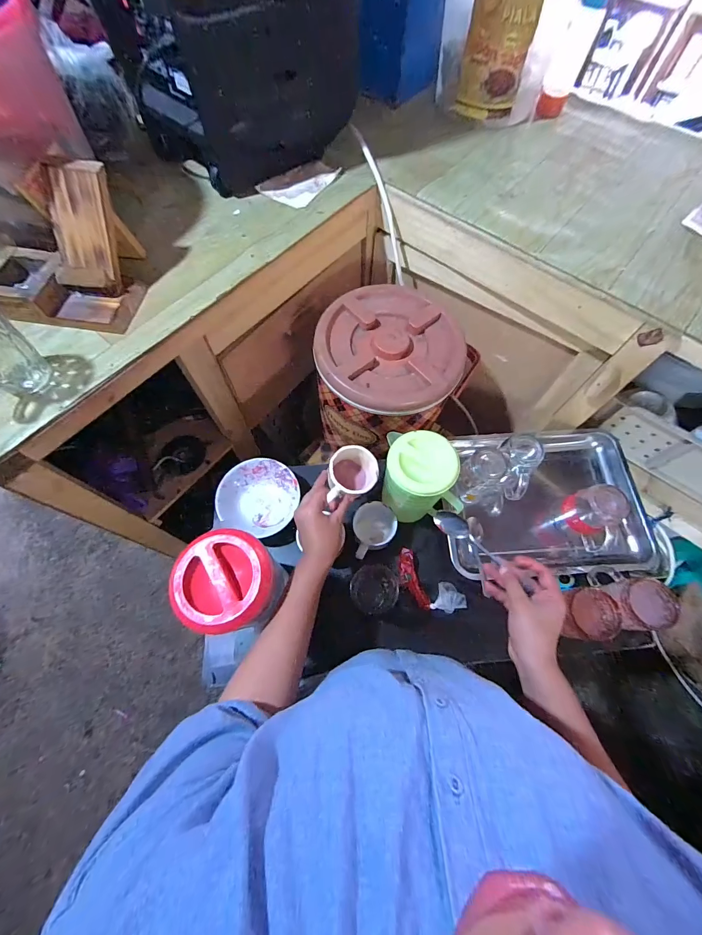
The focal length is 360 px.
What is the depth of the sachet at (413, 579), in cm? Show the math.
Edges: (402, 548), (425, 610)
Real span: about 12.1 cm
Span in pixels = sqrt((425 - 402)^2 + (610 - 548)^2) = 66 px
Depth = focal length * real span / span in pixels = 360 * 12.1 / 66 = 66.0 cm
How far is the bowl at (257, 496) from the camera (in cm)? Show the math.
Edges: (219, 482), (296, 510)
Real span: about 16.0 cm
Span in pixels = sqrt((296 - 219)^2 + (510 - 482)^2) = 82 px
Depth = focal length * real span / span in pixels = 360 * 16.0 / 82 = 70.2 cm
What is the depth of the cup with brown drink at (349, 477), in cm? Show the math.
Edges: (352, 445), (352, 501)
Real span: about 9.2 cm
Span in pixels = 501 - 445 = 56 px
Depth = focal length * real span / span in pixels = 360 * 9.2 / 56 = 59.1 cm
